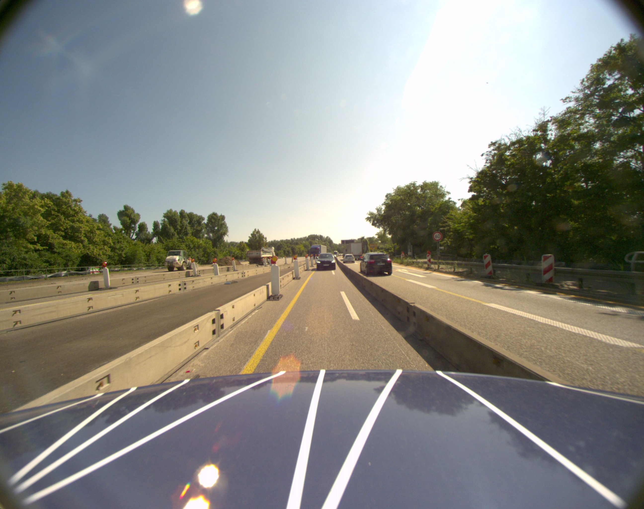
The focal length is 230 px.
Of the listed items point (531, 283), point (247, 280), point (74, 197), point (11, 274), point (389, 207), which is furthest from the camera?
point (389, 207)

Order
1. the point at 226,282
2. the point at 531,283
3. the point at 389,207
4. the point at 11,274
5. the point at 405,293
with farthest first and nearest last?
the point at 389,207
the point at 11,274
the point at 226,282
the point at 531,283
the point at 405,293

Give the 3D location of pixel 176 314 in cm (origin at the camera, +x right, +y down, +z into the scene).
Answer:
(-450, 175, 692)

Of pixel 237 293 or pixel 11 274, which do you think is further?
pixel 11 274

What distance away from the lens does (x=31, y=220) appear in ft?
62.8

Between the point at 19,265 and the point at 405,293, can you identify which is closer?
the point at 405,293

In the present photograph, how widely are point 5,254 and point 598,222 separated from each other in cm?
3992

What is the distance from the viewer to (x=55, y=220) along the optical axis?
1038 inches

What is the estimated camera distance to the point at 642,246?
9.52 meters

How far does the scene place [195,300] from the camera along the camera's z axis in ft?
30.4

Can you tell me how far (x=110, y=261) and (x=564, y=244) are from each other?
157 ft

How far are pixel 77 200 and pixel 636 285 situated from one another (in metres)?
45.8

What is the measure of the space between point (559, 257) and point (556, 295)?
8420 mm

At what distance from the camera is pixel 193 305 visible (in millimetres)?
8141

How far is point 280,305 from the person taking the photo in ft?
25.0

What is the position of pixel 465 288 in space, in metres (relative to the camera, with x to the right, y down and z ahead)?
(6.50, 1.42, 10.32)

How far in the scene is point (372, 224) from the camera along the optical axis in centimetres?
6766

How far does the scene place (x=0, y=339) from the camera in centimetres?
517

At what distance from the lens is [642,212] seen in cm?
907

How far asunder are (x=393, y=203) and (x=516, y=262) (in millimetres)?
38016

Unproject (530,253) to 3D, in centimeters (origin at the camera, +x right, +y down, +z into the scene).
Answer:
(1423, -21, 1555)

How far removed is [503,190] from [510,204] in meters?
1.08

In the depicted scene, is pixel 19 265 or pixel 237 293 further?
pixel 19 265
